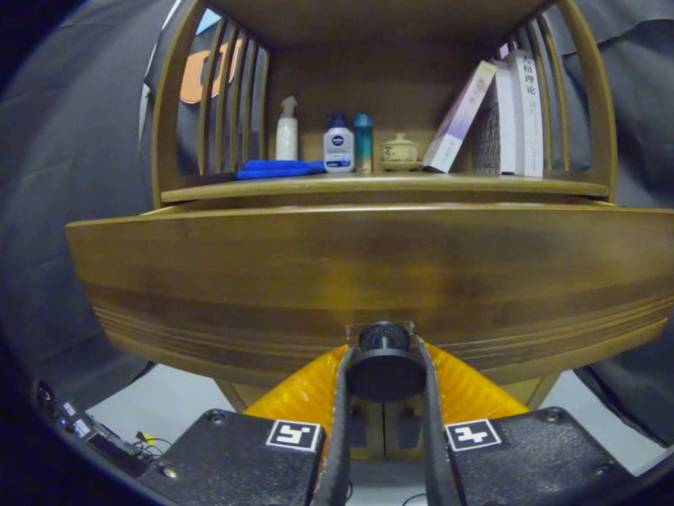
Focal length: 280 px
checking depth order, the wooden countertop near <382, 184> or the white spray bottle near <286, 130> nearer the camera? wooden countertop
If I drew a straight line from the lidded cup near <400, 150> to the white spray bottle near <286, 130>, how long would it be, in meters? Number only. 0.237
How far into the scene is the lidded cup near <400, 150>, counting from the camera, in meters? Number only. 0.472
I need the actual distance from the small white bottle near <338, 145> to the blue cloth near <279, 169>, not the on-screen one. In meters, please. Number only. 0.144
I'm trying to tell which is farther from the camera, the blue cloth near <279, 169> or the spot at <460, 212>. blue cloth near <279, 169>
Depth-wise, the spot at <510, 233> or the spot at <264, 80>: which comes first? spot at <510, 233>
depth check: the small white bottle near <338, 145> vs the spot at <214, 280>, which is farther small white bottle near <338, 145>
